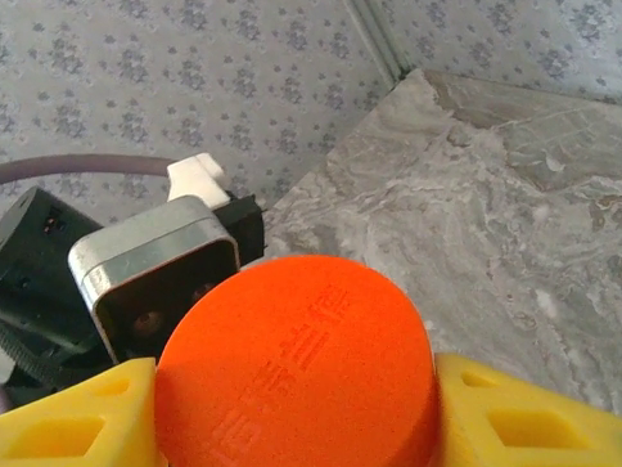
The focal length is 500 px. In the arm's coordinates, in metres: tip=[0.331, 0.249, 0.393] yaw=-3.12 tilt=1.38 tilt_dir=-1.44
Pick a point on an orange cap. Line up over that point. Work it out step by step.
Orange cap: pixel (297, 385)
Going straight down, the gripper lands at: (295, 386)
Error right in the picture: about 0.006 m
Error up in the picture: about -0.007 m
Picture right, in the arm's axes = (cos(yaw), sin(yaw)) = (cos(-3.12), sin(-3.12)) = (-1.000, -0.022)
Picture up, in the arm's axes = (-sin(yaw), cos(yaw)) = (0.022, -1.000)
Move = error right * picture right + error up * picture up = 0.006 * (-1.000, -0.022) + (-0.007) * (0.022, -1.000) = (-0.006, 0.007) m
New position = tip + move = (0.331, 0.249) + (-0.006, 0.007) = (0.325, 0.256) m
Length of the move = sqrt((-0.006)^2 + 0.007^2) = 0.009 m
Lined up already (within 0.02 m)? 0.009 < 0.02, so yes
